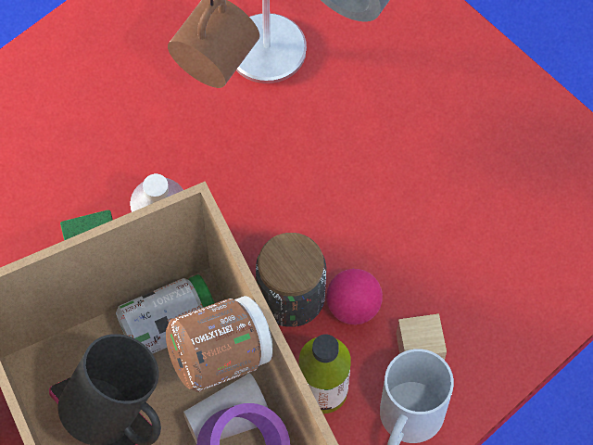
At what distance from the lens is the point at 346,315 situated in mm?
1853

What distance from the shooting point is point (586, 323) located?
1.901 meters

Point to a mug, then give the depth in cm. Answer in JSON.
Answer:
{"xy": [415, 391], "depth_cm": 185.8}

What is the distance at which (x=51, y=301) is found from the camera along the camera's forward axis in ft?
5.912

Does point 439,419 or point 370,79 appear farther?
point 370,79

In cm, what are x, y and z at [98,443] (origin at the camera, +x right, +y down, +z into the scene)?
(-22.7, 25.3, 173.7)

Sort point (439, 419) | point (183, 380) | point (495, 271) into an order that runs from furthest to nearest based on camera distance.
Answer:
point (495, 271) > point (439, 419) > point (183, 380)

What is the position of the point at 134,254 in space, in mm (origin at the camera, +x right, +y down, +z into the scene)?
(-191, 38, 1794)

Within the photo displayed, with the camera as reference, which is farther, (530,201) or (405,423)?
(530,201)

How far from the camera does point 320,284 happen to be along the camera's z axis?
1822 millimetres

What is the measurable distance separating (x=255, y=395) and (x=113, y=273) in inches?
8.80

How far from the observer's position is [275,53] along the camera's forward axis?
2050 millimetres

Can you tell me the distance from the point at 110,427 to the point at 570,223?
2.158 ft

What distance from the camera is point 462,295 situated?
1916 millimetres

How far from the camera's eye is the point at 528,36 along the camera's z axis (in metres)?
2.964

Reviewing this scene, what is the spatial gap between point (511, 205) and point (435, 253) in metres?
0.123

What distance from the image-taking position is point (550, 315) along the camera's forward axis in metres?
1.905

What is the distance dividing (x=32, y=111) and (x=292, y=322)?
466mm
